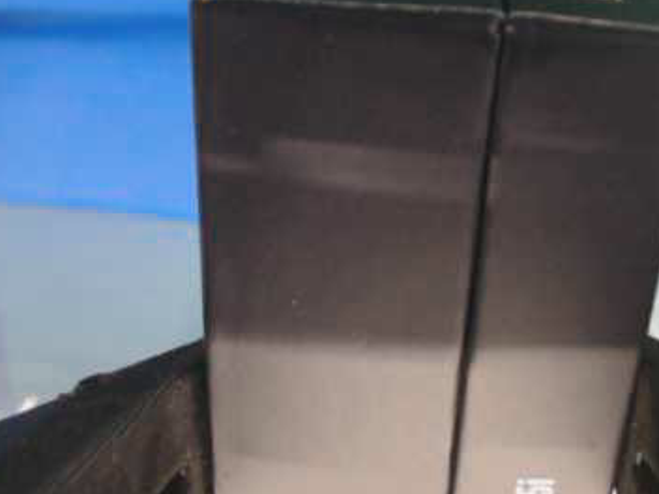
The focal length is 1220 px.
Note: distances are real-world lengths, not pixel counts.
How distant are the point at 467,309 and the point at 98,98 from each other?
0.992 feet

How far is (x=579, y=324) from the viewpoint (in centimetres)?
13.4

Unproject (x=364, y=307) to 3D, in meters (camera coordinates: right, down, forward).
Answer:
(0.004, 0.007, 0.133)

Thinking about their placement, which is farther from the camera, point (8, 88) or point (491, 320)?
point (8, 88)

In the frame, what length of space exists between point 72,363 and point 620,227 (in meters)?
0.278

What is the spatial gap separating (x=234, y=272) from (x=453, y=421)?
32 millimetres

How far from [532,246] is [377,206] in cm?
1.7

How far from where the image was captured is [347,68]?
0.118 meters

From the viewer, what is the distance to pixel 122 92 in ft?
1.357

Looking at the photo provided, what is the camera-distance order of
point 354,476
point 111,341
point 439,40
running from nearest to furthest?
point 439,40
point 354,476
point 111,341

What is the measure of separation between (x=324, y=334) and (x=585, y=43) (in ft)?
0.141

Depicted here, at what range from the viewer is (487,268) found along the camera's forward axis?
0.130 m

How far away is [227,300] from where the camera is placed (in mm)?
133

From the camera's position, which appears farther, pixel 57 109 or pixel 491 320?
pixel 57 109

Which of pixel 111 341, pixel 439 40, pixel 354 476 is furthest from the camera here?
pixel 111 341

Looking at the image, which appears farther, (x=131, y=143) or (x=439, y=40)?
(x=131, y=143)

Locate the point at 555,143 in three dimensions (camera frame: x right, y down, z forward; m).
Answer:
(0.023, -0.010, 0.121)

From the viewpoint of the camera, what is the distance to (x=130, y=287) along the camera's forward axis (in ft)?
1.366

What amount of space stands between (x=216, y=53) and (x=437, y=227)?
2.9cm

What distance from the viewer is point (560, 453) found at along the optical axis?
0.471 ft

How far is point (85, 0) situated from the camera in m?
0.406

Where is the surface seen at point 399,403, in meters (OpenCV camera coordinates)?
(0.008, 0.018, 0.140)

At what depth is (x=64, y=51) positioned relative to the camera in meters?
0.412
